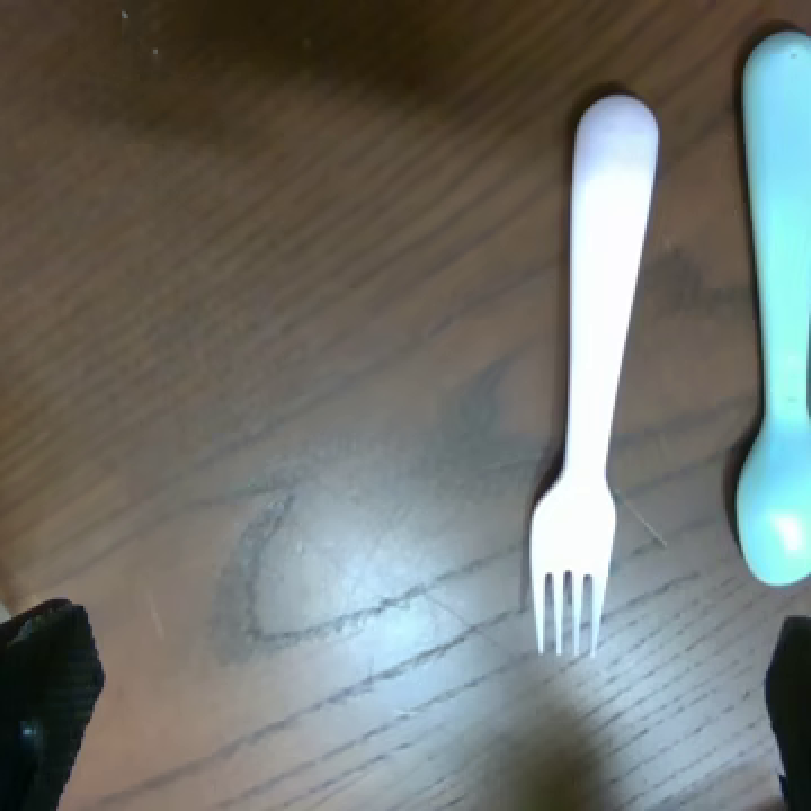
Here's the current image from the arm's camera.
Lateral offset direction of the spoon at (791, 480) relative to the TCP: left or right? Right, I think.
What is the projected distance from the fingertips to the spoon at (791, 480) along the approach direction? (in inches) Looks like 4.4 in.
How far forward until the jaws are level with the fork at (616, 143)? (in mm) Roughly 129 mm.
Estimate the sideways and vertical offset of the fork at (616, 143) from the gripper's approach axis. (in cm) You'd move 5.0 cm right and 5.4 cm up.
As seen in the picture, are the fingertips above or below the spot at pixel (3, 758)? In the picture, the fingertips are above the spot at pixel (3, 758).
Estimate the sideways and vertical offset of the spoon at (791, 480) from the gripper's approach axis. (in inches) Go 4.2 in right and 1.5 in down.
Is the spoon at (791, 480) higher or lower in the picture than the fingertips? In the picture, the spoon at (791, 480) appears higher than the fingertips.
